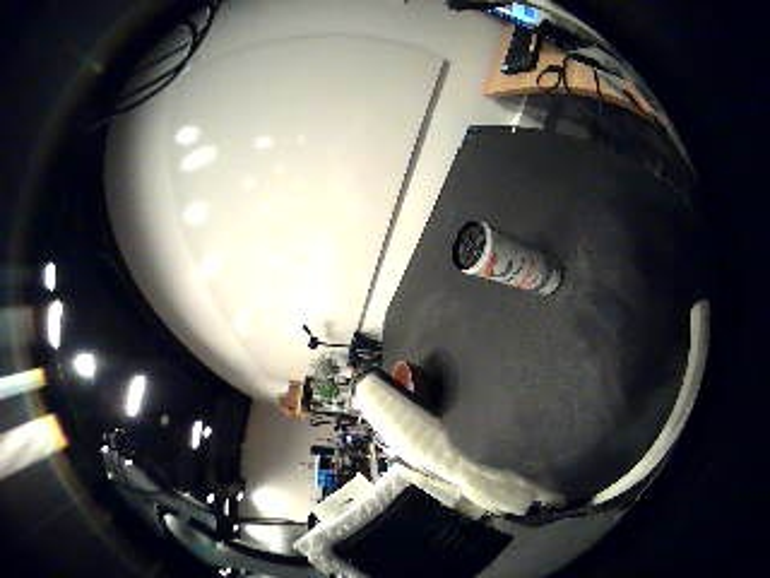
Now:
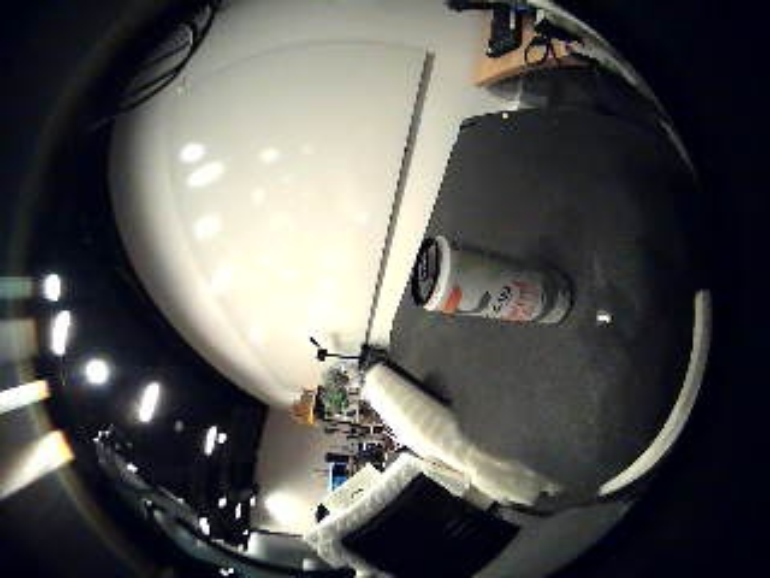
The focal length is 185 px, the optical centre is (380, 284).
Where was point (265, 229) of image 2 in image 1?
[266, 215]
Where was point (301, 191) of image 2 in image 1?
[308, 179]
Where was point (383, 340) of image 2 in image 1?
[377, 330]
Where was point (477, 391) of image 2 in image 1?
[484, 358]
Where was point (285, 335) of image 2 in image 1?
[272, 326]
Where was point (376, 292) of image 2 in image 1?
[372, 283]
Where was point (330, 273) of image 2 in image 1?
[329, 261]
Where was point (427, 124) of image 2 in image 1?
[436, 127]
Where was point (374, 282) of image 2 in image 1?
[371, 272]
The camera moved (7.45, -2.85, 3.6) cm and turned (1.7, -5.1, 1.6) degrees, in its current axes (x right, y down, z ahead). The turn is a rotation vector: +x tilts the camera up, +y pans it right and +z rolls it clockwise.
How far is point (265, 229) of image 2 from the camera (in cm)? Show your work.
Match in image 1: (266, 215)
Lens distortion: too large to triangulate
Estimated depth ~ 83.4 cm
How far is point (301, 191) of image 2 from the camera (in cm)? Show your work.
Match in image 1: (308, 179)
Lens distortion: too large to triangulate
Estimated depth ~ 69.8 cm
